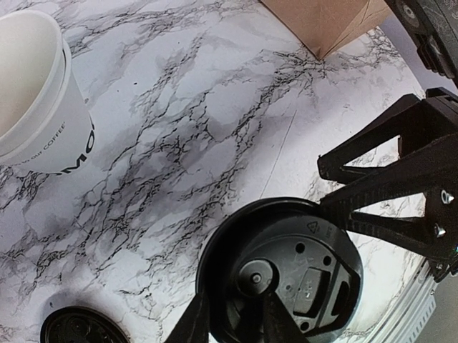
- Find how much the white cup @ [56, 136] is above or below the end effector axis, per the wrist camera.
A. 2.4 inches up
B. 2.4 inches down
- A
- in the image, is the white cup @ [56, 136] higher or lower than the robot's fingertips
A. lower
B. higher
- B
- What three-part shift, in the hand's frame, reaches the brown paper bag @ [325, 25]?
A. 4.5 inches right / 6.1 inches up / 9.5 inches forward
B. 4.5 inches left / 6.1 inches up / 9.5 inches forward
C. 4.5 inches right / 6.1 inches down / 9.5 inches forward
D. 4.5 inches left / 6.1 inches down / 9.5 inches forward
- A
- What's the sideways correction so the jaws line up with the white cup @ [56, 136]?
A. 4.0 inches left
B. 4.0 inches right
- A
